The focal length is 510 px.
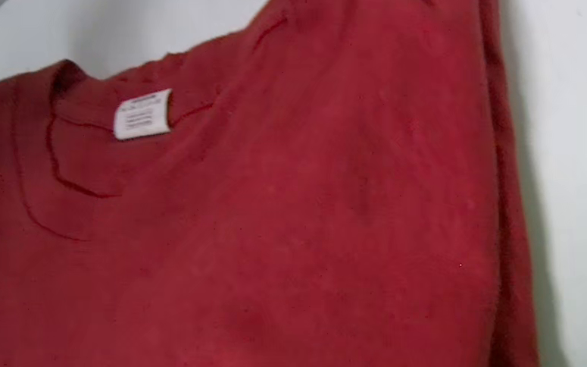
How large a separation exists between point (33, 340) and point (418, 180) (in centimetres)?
16.9

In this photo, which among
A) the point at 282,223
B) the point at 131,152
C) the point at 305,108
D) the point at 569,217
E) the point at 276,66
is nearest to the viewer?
the point at 569,217

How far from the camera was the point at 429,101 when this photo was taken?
15.7cm

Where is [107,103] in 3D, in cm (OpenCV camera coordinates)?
(-8.0, -3.3, 27.2)

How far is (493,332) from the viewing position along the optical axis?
12.3 cm

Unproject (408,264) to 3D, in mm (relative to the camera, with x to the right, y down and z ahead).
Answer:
(33, 21, 139)

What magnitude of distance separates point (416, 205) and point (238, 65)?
0.347 ft

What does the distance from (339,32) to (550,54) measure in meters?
0.077

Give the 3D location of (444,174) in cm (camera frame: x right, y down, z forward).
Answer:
(4.5, -0.3, 14.5)

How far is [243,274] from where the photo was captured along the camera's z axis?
16.8 cm

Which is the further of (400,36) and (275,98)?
(275,98)

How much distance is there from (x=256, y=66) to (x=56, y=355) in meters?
0.127

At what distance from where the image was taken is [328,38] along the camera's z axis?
19.5 cm

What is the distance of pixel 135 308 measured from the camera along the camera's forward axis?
20.0cm

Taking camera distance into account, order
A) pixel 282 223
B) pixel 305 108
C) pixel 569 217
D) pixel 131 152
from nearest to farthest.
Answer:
pixel 569 217
pixel 282 223
pixel 305 108
pixel 131 152

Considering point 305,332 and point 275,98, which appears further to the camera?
point 275,98

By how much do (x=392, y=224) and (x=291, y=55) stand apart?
8.5 cm

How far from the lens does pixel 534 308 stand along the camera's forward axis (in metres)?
0.123

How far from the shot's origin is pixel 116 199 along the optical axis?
9.40 inches

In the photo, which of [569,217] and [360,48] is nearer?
[569,217]

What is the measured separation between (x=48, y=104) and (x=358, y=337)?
211 mm

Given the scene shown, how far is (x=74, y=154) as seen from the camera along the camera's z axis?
26.8cm

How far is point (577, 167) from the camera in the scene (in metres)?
0.131
